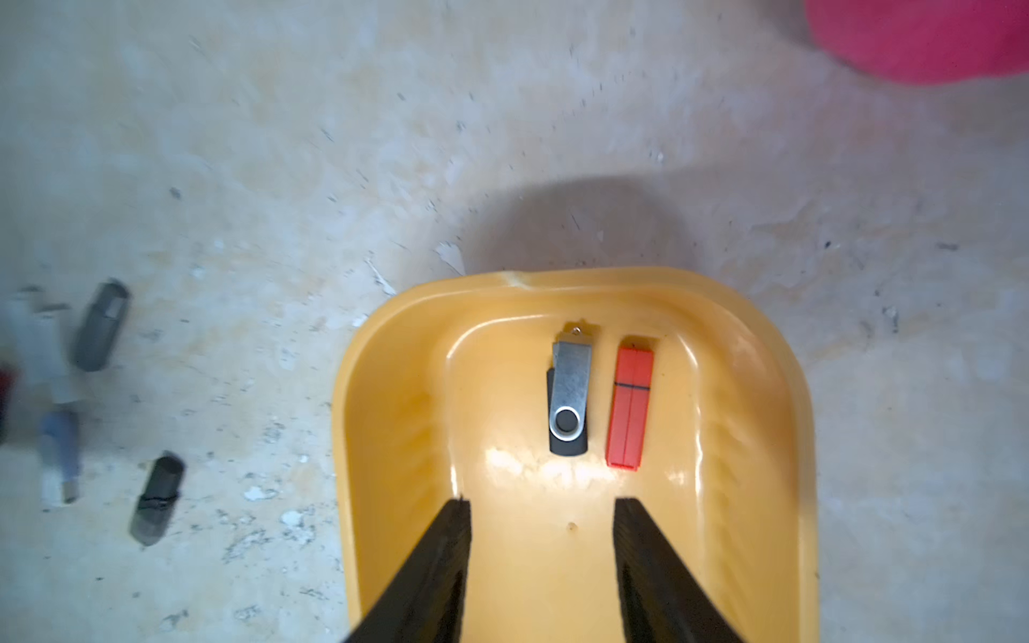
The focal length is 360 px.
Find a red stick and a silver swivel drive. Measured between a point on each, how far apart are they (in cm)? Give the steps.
Red stick: pixel (631, 408), depth ≈ 17.0 cm
Silver swivel drive: pixel (569, 395), depth ≈ 17.1 cm
Difference across the image ≈ 2.9 cm
Depth difference = 17.1 − 17.0 = 0.1 cm
Distance = √(difference across the image² + depth difference²) = √(2.9² + 0.1²) = 2.9 cm
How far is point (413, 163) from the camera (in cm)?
19.0
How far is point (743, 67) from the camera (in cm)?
16.3
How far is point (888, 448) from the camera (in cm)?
16.5
